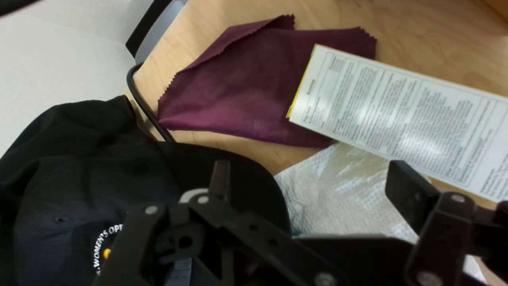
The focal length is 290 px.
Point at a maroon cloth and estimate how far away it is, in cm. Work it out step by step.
Pixel: (228, 96)
Edges: (259, 139), (274, 19)
Apparent size = sqrt((274 - 259)^2 + (139 - 19)^2) = 121 px
Physical size: about 9.4 cm
Depth = focal length * physical size / apparent size = 290 * 9.4 / 121 = 22.5 cm
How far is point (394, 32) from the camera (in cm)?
19.5
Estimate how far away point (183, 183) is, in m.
0.230
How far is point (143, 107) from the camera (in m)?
0.277
